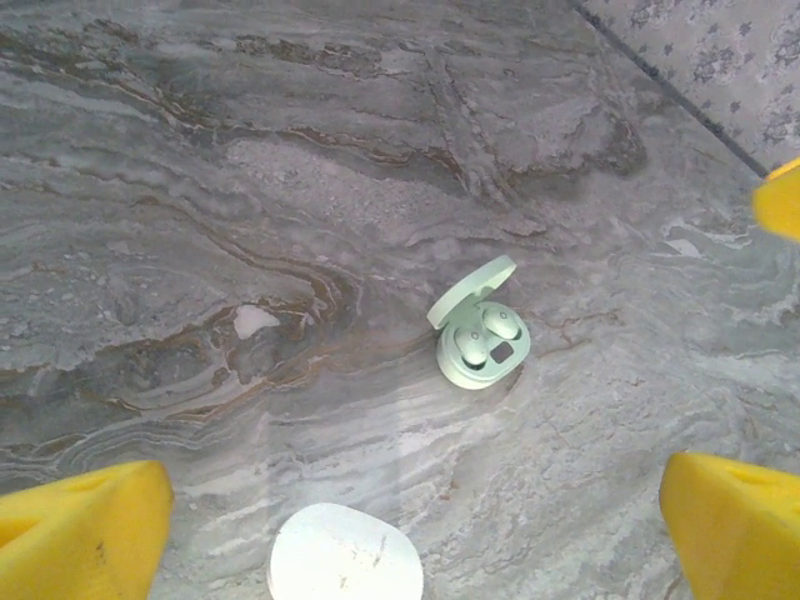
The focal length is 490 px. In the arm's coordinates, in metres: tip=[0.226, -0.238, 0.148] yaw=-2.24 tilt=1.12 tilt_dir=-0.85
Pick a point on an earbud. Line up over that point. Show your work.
Earbud: pixel (470, 343)
Spot straight below the gripper: (309, 565)
Offset right in the picture ≈ 0.072 m
Offset up in the picture ≈ 0.108 m
Picture right, in the arm's axes = (cos(yaw), sin(yaw)) = (cos(-2.24), sin(-2.24)) = (-0.620, -0.784)
Picture up, in the arm's axes = (-sin(yaw), cos(yaw)) = (0.784, -0.620)
Move = offset right × picture right + offset up × picture up = 0.072 × (-0.620, -0.784) + 0.108 × (0.784, -0.620) = (0.040, -0.123) m
Target = tip + move = (0.226, -0.238) + (0.040, -0.123) = (0.266, -0.361) m
Length of the move = √(0.040² + (-0.123)²) = 0.129 m
Lined up before the move (within 0.02 m)? 0.129 ≥ 0.02, so no
